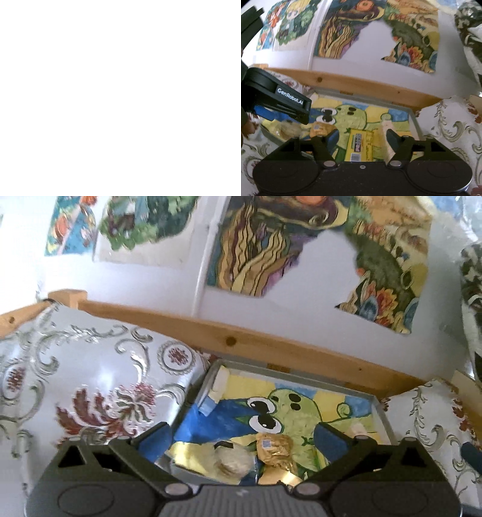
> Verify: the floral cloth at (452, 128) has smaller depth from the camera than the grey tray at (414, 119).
Yes
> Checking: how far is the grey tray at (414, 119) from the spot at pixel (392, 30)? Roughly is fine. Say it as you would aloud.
Thirty-five centimetres
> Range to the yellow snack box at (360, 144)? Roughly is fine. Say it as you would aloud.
Twenty-one centimetres
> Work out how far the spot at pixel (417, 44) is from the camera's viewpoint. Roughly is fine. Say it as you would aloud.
Thirty-eight centimetres
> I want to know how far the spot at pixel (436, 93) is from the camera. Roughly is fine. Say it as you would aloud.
Forty-two centimetres
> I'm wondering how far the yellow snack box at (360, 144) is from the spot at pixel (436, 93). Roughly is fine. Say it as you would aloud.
Forty-one centimetres
